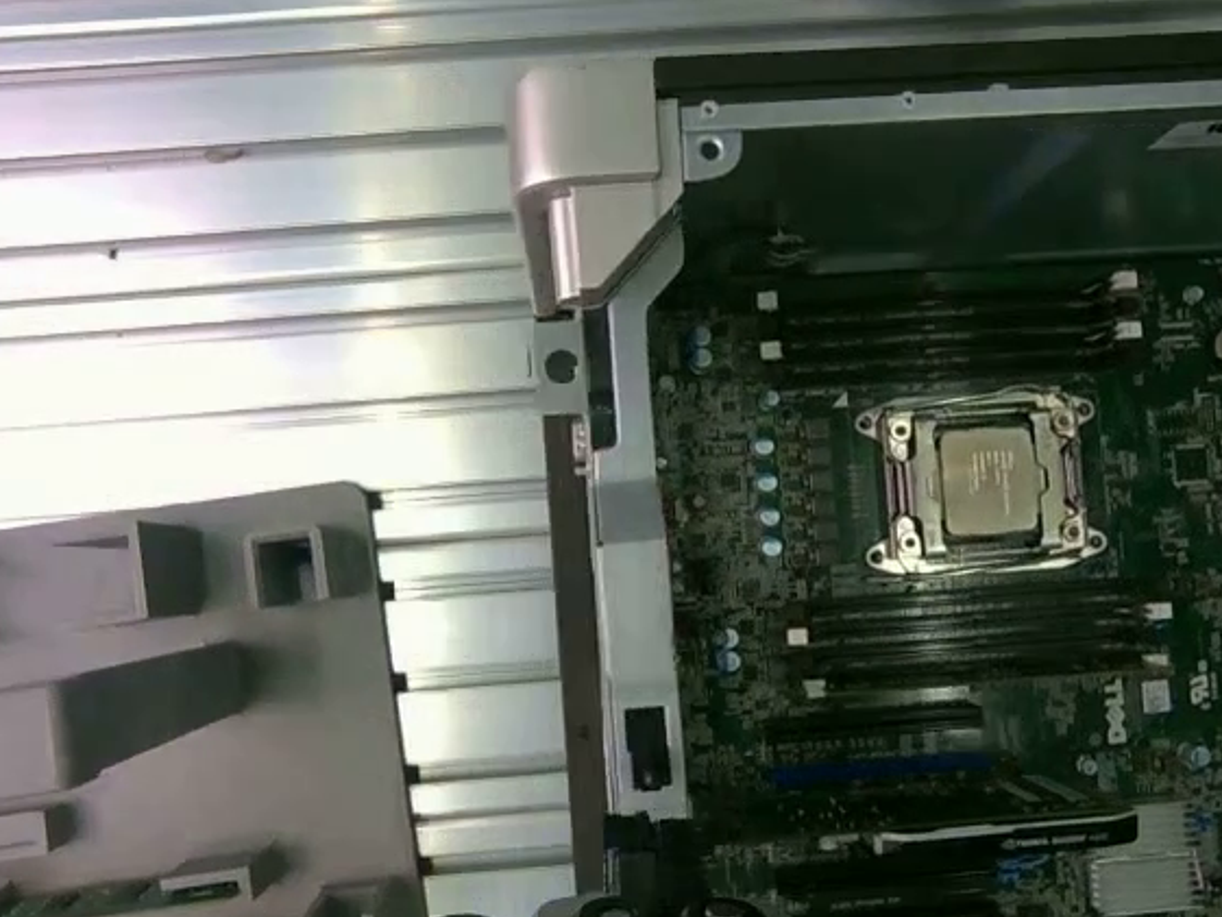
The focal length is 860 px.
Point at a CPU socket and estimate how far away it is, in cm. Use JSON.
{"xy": [990, 482], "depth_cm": 35.4}
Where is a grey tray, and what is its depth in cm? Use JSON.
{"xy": [321, 732], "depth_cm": 36.3}
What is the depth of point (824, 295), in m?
0.361
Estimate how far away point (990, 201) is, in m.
0.295
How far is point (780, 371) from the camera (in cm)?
35.7
